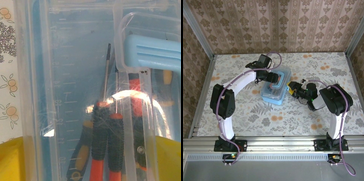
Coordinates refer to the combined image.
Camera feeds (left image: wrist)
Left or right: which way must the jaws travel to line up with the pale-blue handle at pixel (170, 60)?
right
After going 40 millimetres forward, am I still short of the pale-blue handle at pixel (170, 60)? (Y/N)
N
